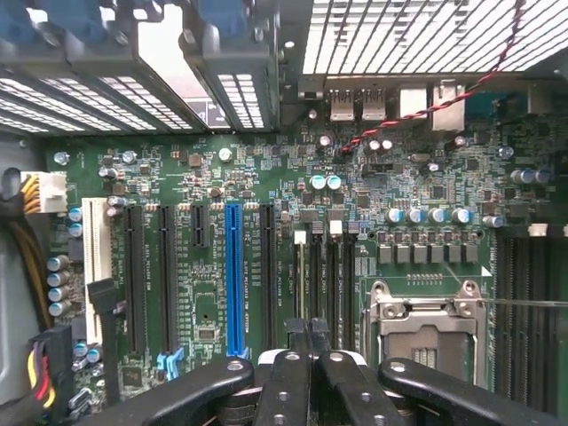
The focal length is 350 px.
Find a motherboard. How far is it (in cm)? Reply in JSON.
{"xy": [224, 235], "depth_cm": 21.5}
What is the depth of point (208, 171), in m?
0.213
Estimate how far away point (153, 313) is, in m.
0.217
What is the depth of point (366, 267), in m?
0.215
